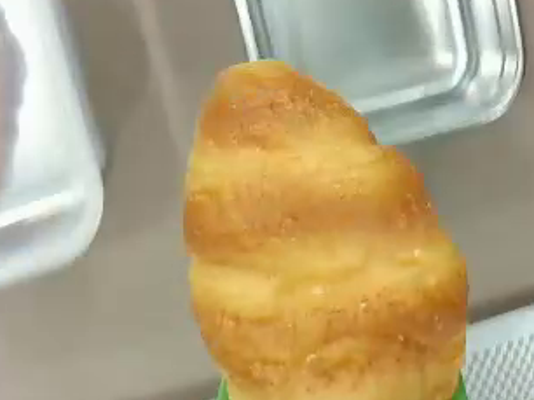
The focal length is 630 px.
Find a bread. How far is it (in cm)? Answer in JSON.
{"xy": [330, 283], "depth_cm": 10.3}
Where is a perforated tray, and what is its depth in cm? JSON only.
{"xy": [524, 379], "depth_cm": 40.1}
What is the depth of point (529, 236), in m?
0.376
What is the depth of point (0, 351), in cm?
33.7
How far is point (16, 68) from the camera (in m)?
0.297
